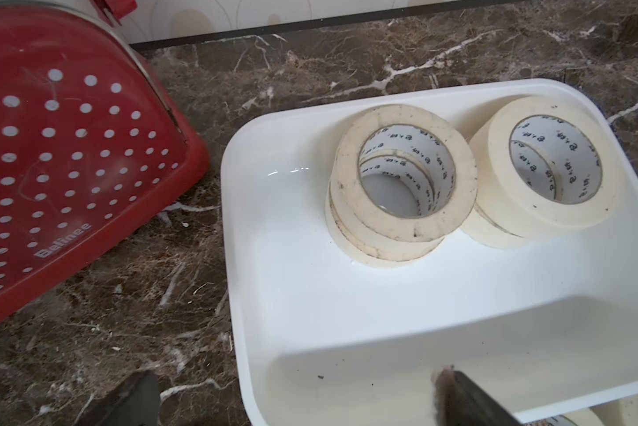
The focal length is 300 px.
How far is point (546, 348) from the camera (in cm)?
27.2
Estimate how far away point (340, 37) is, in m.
0.382
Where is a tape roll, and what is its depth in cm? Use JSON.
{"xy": [547, 157], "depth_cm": 29.5}
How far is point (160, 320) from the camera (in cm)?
27.8
